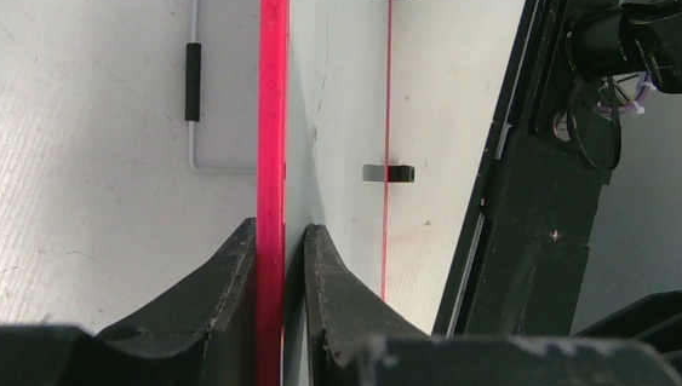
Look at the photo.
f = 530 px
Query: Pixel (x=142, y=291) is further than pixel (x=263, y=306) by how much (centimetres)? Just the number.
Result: 23.0
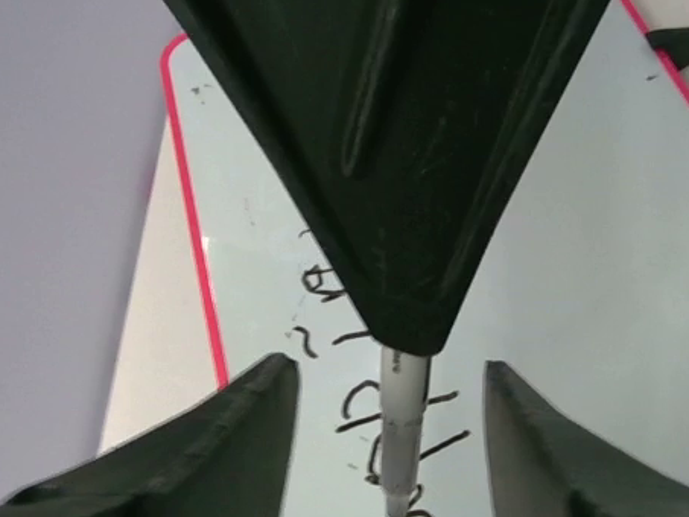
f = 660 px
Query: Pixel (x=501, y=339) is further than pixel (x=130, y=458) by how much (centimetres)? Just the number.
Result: 22.8
